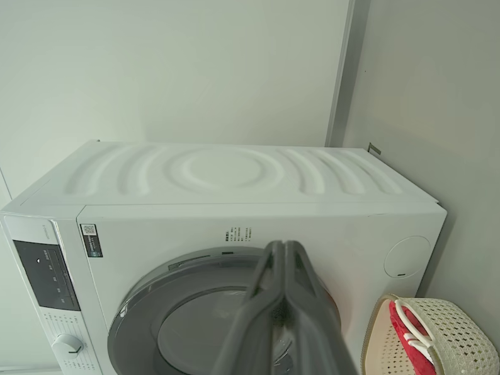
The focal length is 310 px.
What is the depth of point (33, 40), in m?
0.767
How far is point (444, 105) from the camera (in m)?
0.618
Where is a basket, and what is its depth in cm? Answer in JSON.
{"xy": [459, 366], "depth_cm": 45.4}
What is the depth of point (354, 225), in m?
0.542
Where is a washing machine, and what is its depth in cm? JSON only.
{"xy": [143, 226], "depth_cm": 48.6}
